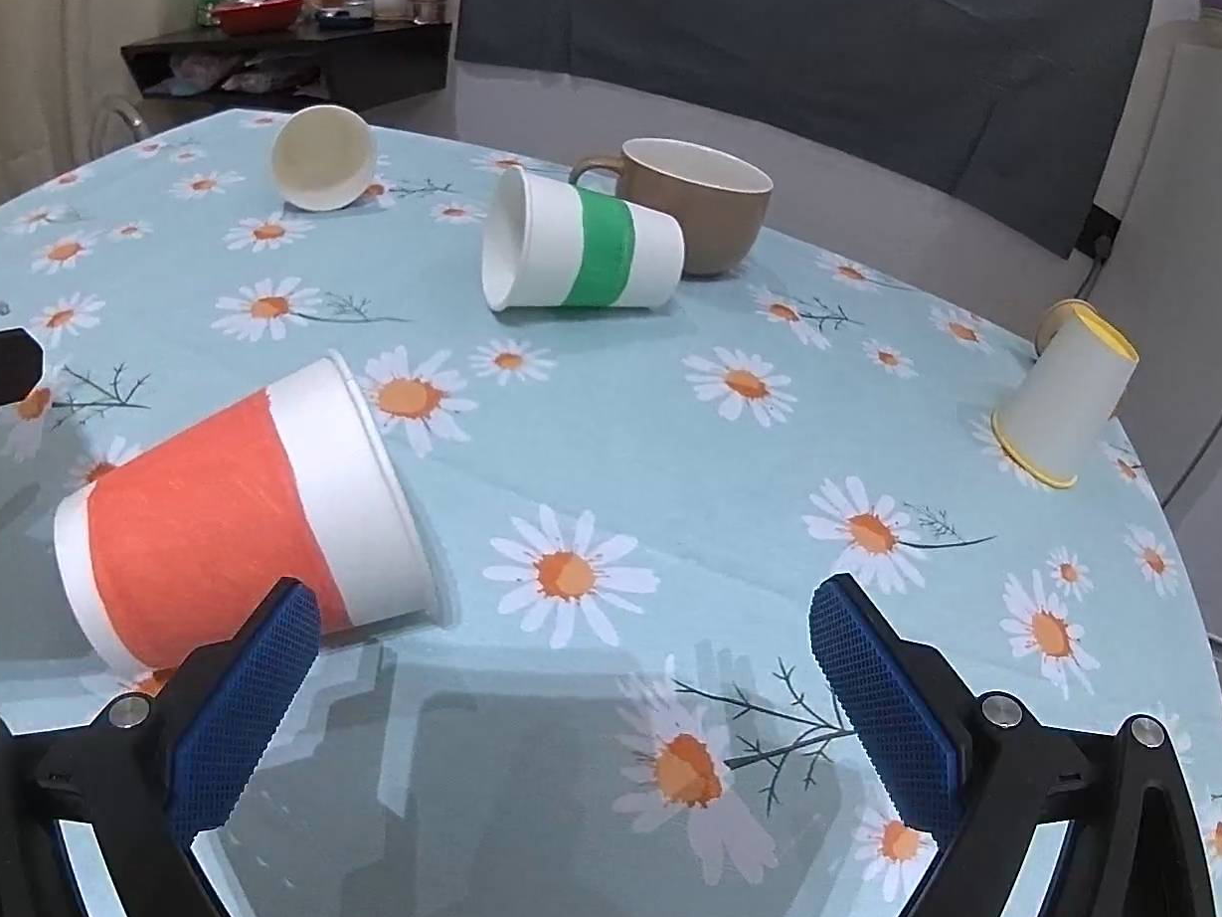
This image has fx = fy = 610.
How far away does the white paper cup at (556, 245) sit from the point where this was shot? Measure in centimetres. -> 27.2 centimetres.
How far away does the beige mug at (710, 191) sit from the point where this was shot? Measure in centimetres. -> 32.1 centimetres.
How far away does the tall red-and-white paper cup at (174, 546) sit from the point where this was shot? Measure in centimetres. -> 12.0 centimetres.
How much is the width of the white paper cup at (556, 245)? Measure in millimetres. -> 58 millimetres.
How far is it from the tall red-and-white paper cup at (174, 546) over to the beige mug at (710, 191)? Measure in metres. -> 0.308 metres.
